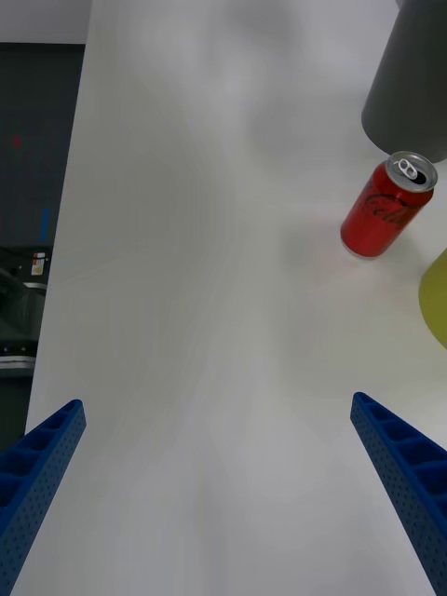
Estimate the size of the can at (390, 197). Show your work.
Real size ≈ 12.8 cm
Edge pixels: (347, 247), (425, 158)
Size in pixels = √((425 − 347)² + (247 − 158)²) = 118 px
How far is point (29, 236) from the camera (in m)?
1.456
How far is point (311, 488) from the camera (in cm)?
34.6
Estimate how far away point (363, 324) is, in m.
0.427
